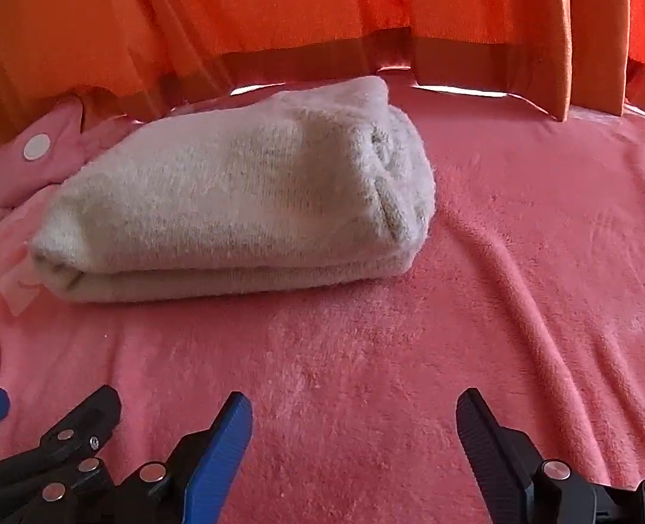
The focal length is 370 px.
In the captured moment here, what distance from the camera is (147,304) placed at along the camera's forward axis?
17.7 cm

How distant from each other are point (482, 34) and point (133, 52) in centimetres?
45.8

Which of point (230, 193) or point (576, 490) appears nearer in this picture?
point (576, 490)

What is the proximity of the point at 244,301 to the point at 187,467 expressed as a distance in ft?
0.338

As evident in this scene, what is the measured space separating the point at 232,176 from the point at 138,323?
8.6 centimetres

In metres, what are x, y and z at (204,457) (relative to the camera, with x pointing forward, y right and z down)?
(0.075, -0.029, 0.045)

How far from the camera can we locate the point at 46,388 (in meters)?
0.140

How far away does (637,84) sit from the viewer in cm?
37.1

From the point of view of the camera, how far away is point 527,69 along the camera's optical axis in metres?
0.367

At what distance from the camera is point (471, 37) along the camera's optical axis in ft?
1.212

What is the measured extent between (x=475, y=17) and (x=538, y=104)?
0.134 meters

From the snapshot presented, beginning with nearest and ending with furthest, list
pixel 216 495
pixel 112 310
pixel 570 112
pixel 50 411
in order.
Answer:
pixel 216 495 < pixel 50 411 < pixel 112 310 < pixel 570 112

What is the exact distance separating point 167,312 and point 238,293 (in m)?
0.038

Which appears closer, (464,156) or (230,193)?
(230,193)

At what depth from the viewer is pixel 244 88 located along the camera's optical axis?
0.504 metres

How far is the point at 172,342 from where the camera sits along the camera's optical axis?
0.512 ft

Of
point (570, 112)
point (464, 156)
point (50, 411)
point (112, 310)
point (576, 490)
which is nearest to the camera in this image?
point (576, 490)

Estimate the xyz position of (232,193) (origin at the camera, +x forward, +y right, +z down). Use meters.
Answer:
(0.150, -0.037, -0.029)

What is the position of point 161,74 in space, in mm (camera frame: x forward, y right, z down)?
(467, -244, -285)

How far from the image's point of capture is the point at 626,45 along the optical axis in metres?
0.274

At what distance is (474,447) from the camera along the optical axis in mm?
84

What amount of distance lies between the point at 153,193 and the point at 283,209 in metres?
0.059

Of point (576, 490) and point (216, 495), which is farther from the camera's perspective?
point (216, 495)
